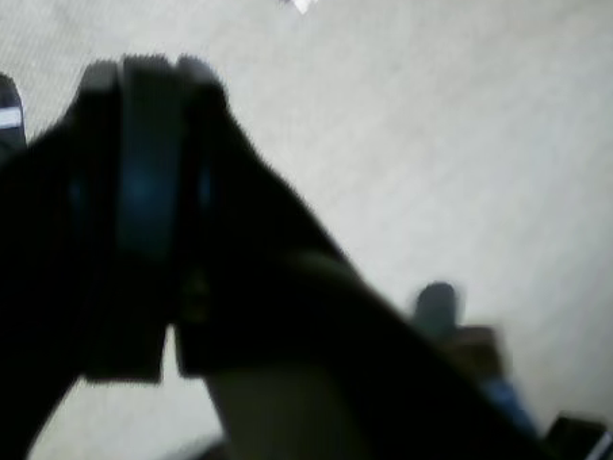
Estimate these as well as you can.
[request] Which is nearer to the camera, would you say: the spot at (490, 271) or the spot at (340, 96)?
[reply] The spot at (340, 96)
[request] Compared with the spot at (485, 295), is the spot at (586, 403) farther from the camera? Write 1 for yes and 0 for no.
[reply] 1
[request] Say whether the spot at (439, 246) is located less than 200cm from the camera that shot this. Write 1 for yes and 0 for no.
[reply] 1
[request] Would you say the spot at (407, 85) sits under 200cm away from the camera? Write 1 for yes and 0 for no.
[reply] 1
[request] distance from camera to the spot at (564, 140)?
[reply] Roughly 113.2cm
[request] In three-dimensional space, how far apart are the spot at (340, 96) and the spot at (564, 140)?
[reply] Roughly 37.0cm
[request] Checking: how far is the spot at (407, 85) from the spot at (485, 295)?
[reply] Roughly 40.2cm
